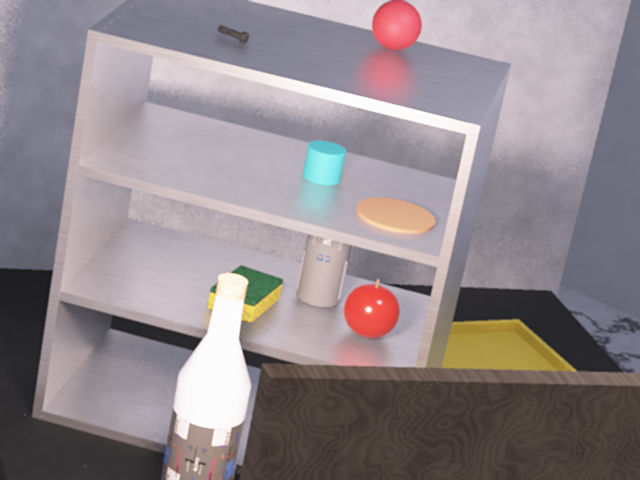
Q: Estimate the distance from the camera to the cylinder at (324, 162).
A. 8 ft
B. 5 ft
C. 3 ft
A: A
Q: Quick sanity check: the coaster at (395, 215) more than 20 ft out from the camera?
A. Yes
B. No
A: B
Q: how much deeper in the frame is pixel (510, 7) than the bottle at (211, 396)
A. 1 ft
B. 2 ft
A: B
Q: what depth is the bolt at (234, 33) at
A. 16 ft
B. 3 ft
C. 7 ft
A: C
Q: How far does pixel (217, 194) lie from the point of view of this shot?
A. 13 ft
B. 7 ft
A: B
